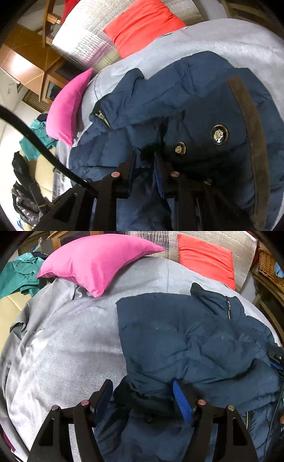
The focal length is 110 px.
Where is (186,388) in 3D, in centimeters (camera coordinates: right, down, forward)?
(4.1, 3.2, 9.1)

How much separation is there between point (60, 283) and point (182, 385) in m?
0.459

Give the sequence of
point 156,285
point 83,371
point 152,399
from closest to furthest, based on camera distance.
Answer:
point 152,399 < point 83,371 < point 156,285

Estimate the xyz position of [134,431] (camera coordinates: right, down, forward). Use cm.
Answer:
(-0.8, 8.9, 10.1)

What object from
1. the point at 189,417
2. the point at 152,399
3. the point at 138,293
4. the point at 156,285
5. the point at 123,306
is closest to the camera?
the point at 189,417

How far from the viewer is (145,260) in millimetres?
292

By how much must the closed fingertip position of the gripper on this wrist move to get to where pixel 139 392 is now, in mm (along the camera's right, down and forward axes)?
(-3, 11, -11)

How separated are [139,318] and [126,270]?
0.879 feet

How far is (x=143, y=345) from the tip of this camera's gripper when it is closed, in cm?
4.4

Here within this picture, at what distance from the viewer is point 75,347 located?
0.557 feet

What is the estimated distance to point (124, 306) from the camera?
0.174 m

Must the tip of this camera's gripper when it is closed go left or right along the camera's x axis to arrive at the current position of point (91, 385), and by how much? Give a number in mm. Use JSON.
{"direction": "left", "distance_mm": 70}

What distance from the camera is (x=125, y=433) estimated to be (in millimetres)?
101

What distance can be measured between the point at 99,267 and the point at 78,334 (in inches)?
6.44

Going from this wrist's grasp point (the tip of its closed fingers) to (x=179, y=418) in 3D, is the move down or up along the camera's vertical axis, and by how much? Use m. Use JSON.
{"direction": "down", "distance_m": 0.040}

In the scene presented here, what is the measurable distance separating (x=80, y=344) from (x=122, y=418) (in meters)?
0.141

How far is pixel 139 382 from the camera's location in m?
0.120

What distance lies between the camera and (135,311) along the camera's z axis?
16.5cm

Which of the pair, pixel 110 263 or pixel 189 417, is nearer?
pixel 189 417

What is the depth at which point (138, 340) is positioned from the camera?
0.440 feet

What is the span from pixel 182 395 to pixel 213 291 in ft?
1.399

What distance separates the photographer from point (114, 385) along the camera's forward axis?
138 millimetres

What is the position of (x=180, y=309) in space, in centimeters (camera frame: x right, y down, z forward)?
(6.9, -7.8, 17.5)

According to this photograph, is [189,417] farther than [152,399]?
No

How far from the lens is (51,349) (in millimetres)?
168

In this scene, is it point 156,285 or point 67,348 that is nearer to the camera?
point 67,348

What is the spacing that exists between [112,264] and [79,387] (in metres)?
0.277
